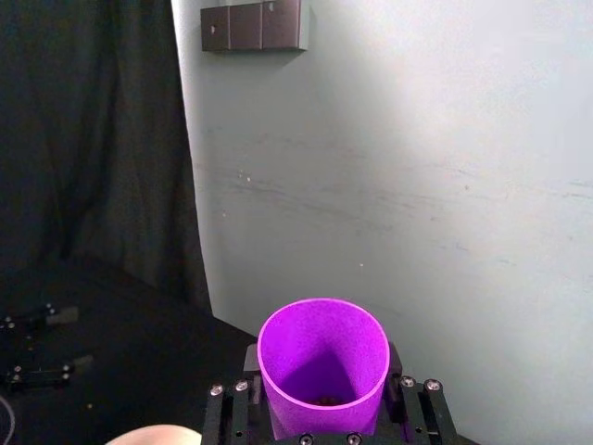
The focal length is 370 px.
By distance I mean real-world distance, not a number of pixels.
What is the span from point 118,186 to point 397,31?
70.9cm

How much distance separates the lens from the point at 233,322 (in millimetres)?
1102

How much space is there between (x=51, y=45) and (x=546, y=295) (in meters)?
1.047

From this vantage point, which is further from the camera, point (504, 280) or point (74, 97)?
point (74, 97)

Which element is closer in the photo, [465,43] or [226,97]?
[465,43]

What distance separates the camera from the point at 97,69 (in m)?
0.794

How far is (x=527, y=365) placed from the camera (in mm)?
672

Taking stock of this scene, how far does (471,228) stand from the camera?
2.168 feet

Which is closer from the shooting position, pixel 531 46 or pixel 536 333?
pixel 531 46

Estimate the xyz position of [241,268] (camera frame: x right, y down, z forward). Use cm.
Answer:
(-15.1, 12.6, 101.5)

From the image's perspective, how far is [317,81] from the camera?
747mm

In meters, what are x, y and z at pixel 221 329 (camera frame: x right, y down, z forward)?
(-0.127, 0.182, 0.624)

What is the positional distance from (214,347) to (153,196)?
0.493 m

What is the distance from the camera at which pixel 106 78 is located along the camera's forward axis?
81.1cm

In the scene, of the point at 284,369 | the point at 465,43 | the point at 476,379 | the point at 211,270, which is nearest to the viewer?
the point at 284,369

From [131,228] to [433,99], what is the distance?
0.760m

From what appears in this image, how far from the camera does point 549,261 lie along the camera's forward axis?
0.607 m

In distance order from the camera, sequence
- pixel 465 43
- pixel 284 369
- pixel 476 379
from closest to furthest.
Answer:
pixel 284 369 < pixel 465 43 < pixel 476 379

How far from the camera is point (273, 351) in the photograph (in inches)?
6.06

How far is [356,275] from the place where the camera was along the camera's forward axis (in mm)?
817

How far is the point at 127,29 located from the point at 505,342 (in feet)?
3.339

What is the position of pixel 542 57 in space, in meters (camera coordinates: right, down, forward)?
(0.368, -0.248, 0.539)

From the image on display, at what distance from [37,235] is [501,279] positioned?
0.952m
